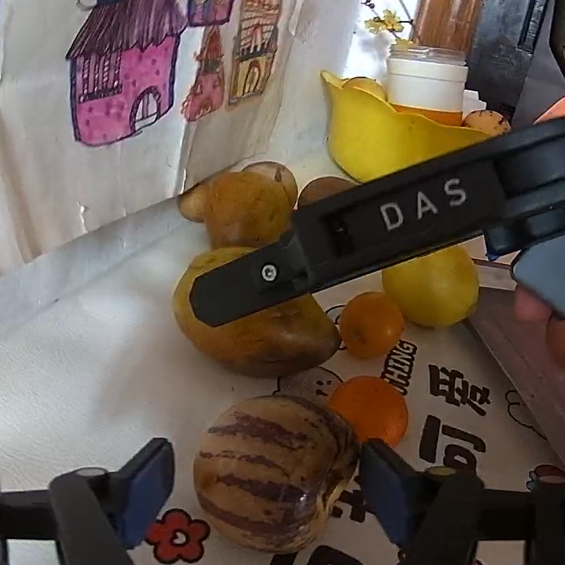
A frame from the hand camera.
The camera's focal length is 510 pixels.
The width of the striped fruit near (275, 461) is 0.042 meters.
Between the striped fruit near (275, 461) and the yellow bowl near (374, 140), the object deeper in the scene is the yellow bowl.
